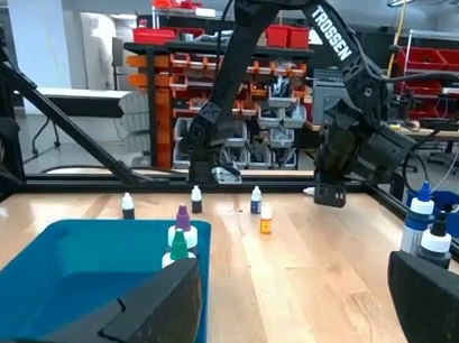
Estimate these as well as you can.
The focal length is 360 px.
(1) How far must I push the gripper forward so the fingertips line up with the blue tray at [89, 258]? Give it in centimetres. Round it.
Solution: 29 cm
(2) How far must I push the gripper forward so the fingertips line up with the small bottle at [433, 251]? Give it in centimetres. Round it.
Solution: 23 cm
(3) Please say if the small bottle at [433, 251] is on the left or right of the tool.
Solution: right
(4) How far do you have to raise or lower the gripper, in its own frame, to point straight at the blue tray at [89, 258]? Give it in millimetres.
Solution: down: 161 mm
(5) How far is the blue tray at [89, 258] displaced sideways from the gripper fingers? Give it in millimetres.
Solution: left: 221 mm
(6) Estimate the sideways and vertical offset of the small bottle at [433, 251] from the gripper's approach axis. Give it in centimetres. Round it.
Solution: right: 17 cm, down: 12 cm
